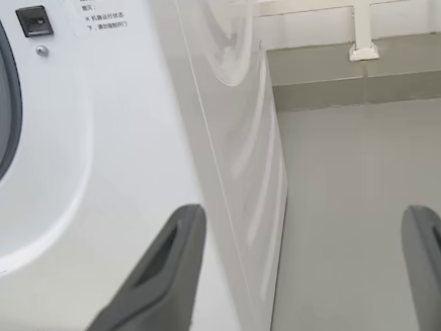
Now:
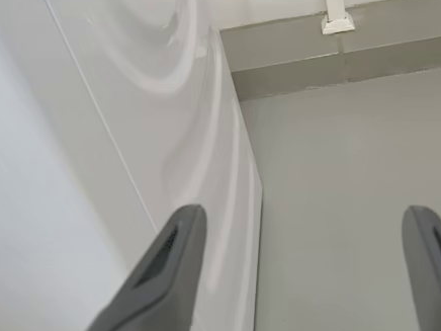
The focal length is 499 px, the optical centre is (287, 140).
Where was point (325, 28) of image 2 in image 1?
[352, 55]
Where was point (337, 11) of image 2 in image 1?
[364, 41]
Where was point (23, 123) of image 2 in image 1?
[157, 79]
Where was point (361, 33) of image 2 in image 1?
[384, 62]
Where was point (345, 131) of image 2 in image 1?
[365, 144]
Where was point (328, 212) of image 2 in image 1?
[345, 209]
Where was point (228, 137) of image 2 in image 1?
[267, 132]
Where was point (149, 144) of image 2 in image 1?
[219, 116]
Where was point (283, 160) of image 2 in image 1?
[308, 164]
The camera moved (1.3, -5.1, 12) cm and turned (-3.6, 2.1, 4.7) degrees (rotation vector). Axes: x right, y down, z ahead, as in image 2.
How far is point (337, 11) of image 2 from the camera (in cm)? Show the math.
In image 1: (364, 41)
Lens distortion: small
Without the rotation = (364, 41) rotated by (3.6, -2.1, -4.7) degrees = (337, 3)
Shift in y = 3 - 11 = -8 px, too small to triangulate
Estimated depth ≈ 103.5 cm
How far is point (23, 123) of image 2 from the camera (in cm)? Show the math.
In image 1: (157, 79)
Lens distortion: small
Without the rotation = (157, 79) rotated by (3.6, -2.1, -4.7) degrees = (130, 58)
Shift in x = 130 - 23 = 107 px
Pixels from centre = 130 - 287 = -157 px
Depth = (focal length * move right - pixels from centre * move ahead) / shift = (499 * 1.3 - (-157) * 12) / 107 = (648.7 - (-1884)) / 107 = 2532.7 / 107 = 23.7 cm
